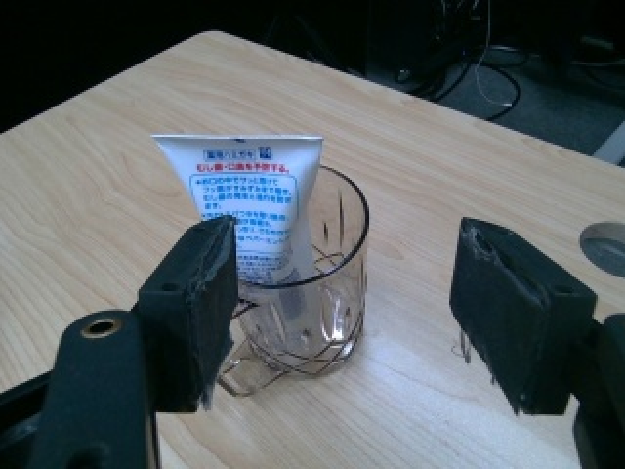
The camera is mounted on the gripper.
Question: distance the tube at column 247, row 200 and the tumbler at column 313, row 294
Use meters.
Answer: 0.048 m

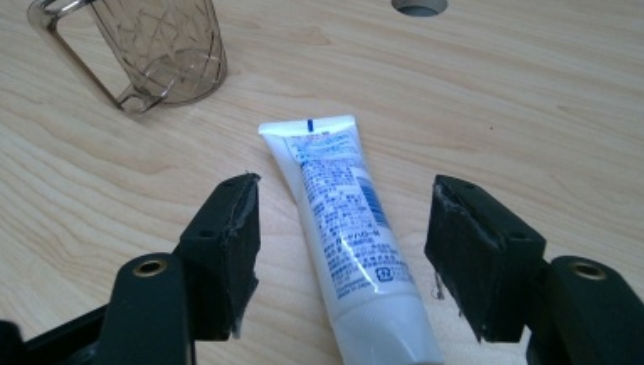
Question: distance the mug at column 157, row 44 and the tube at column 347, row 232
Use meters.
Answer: 0.165 m

